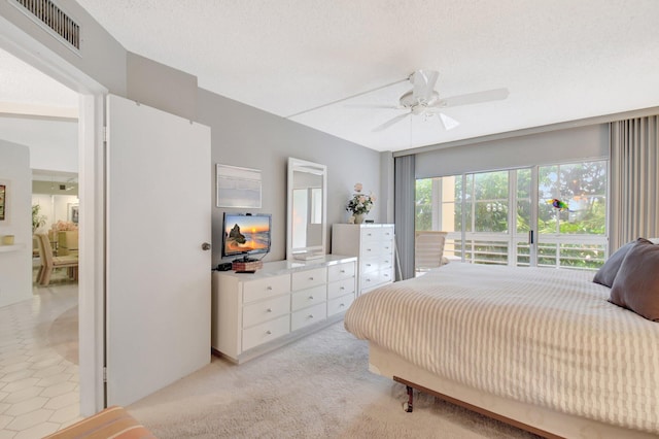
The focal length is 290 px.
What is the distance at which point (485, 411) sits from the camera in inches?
66.9

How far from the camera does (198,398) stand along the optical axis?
2057mm

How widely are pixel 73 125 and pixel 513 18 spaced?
16.2 ft

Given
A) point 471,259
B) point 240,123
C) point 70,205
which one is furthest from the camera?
point 70,205

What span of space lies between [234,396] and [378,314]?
1.18 metres

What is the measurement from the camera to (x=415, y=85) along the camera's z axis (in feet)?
7.63

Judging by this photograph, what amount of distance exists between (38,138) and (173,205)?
151 inches

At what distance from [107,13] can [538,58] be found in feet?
9.77

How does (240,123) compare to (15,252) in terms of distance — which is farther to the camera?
(15,252)

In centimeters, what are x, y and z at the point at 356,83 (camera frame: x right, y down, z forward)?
(25, -125, 269)

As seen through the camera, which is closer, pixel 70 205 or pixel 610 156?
pixel 610 156

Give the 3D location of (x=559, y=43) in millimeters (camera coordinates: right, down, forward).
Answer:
(1609, -1227, 2039)

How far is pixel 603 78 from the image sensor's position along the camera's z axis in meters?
2.55

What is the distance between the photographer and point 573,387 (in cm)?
139

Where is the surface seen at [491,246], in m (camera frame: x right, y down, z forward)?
(2.63, 0.44, 4.72)

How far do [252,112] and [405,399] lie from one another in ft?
10.1

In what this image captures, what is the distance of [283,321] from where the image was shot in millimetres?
2834

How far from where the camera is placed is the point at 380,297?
2.05 m

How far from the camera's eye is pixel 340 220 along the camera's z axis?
4527 millimetres

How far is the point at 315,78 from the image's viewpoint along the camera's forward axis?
103 inches

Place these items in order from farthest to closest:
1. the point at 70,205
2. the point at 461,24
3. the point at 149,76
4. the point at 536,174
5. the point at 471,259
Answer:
the point at 70,205 > the point at 471,259 > the point at 536,174 > the point at 149,76 > the point at 461,24

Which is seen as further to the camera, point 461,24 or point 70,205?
point 70,205

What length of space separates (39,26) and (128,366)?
6.60 ft
